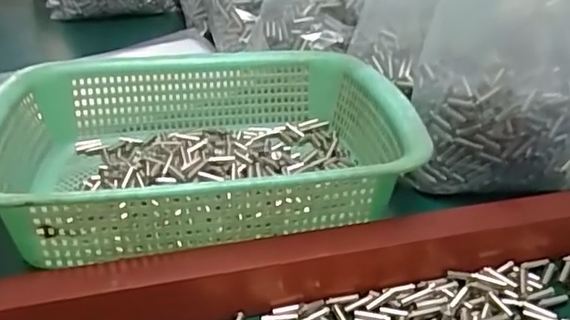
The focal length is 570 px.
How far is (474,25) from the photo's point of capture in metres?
0.45

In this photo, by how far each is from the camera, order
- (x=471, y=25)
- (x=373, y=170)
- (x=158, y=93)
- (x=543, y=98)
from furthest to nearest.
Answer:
(x=158, y=93) > (x=471, y=25) > (x=543, y=98) > (x=373, y=170)

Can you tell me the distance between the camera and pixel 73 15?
84.4cm

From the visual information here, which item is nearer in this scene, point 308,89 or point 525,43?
point 525,43

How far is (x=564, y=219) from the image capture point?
0.37 meters

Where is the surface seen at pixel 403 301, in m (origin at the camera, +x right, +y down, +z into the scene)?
(0.071, 0.085, 0.344)

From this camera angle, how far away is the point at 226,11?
68.1cm

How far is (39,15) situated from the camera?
0.89m

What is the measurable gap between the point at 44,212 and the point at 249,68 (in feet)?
0.81

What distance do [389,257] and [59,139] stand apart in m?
0.30

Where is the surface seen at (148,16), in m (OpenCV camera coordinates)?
(-0.209, -0.219, 0.872)

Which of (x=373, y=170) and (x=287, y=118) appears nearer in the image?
(x=373, y=170)

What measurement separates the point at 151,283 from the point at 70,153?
211 mm

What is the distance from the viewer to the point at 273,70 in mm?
522

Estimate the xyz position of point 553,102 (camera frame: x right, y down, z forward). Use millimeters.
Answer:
(186, -40, 395)

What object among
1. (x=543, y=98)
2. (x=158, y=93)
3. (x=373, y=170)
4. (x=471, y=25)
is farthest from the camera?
(x=158, y=93)

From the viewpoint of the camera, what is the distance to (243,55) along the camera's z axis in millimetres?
517

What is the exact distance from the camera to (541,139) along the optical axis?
0.40 meters

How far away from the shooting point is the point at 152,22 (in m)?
0.88

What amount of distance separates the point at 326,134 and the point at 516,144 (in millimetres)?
174

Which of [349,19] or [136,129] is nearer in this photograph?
[136,129]

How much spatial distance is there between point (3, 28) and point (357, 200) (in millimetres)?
774
